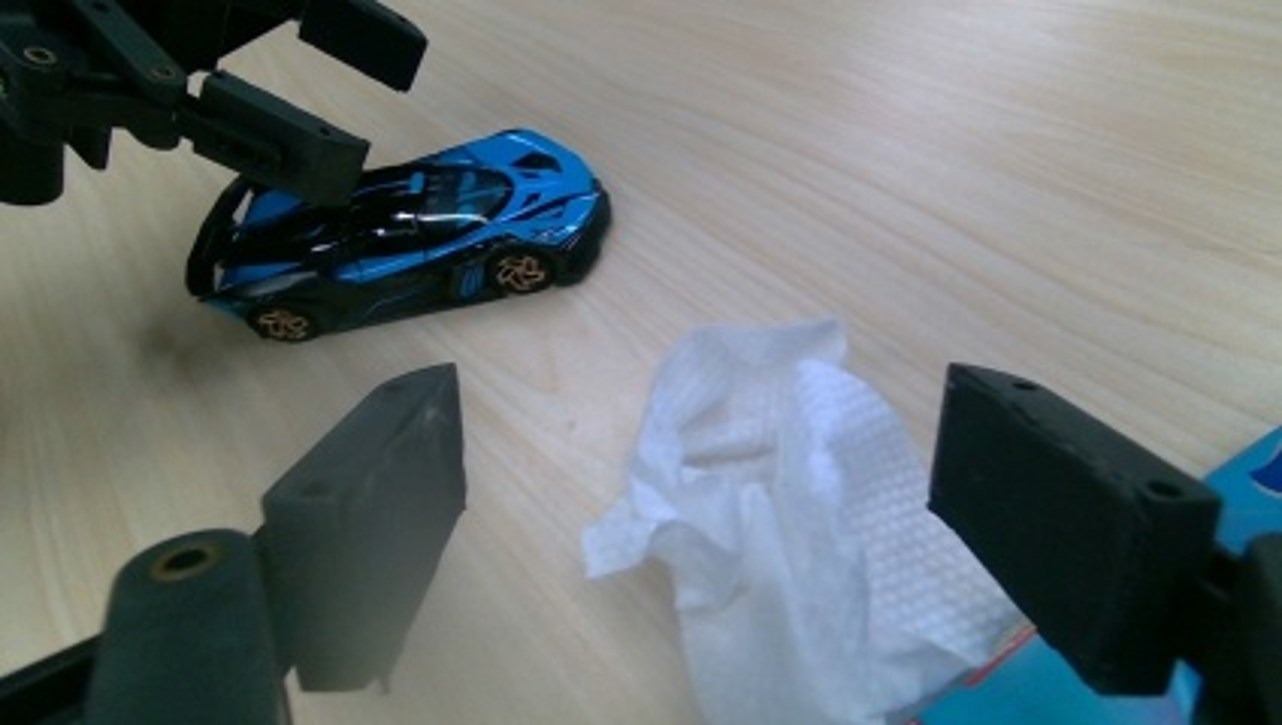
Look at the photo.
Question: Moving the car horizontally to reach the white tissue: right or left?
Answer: right

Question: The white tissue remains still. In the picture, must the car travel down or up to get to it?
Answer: down

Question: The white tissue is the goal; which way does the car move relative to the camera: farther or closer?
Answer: closer

